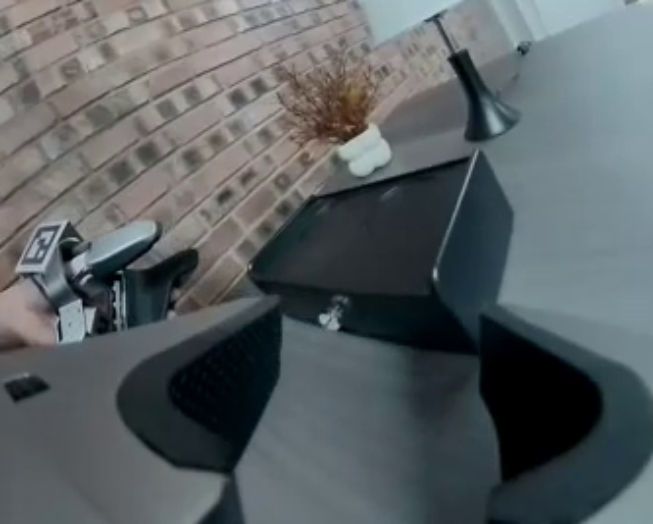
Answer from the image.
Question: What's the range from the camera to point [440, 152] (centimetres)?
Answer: 44.6 centimetres

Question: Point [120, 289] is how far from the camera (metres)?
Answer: 0.317 metres

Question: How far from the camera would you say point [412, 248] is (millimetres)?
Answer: 196 millimetres

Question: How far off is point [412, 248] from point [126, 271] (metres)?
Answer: 0.314 metres

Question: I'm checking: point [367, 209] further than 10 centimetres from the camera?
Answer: yes

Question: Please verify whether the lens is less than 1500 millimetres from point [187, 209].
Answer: yes

